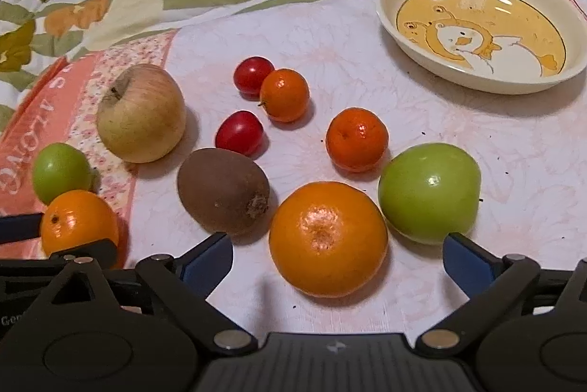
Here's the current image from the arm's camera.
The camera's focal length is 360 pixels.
the depth at the green apple @ (428, 189)?
(A) 10.7 cm (B) 16.5 cm
-> B
the depth at the white bowl @ (486, 26)?
(A) 123.7 cm (B) 14.2 cm (C) 29.2 cm (D) 60.1 cm
-> C
Before the grasp: does the green apple @ (428, 189) fit within a 2 cm grip aperture?
(A) No (B) Yes
-> A
Distance from the green apple @ (428, 189) to the white bowl @ (486, 26)?
(A) 50.1 cm (B) 32.3 cm (C) 77.6 cm (D) 20.9 cm
-> D
